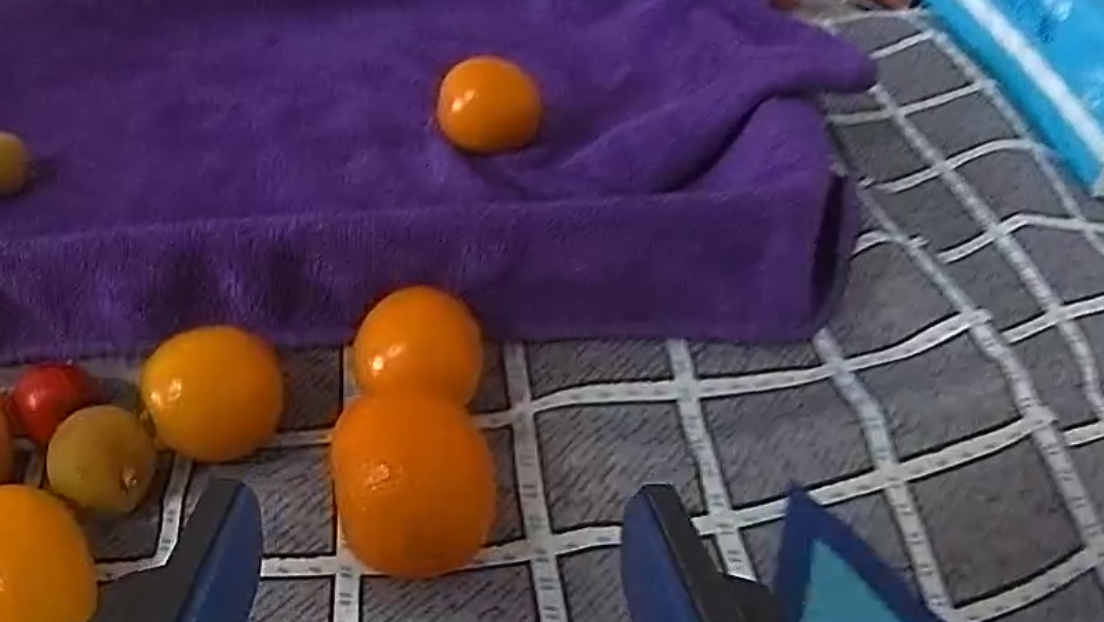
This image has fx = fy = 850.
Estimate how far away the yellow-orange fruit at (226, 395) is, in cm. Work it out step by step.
True size ≈ 3.5 cm
Edges: (139, 395), (287, 395)
Apparent size = 287 - 139 = 148 px
Depth = focal length × true size / apparent size = 850 × 3.5 / 148 = 20.1 cm
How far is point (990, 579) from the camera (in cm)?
15.3
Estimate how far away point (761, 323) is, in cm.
21.1
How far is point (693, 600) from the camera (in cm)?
8.3
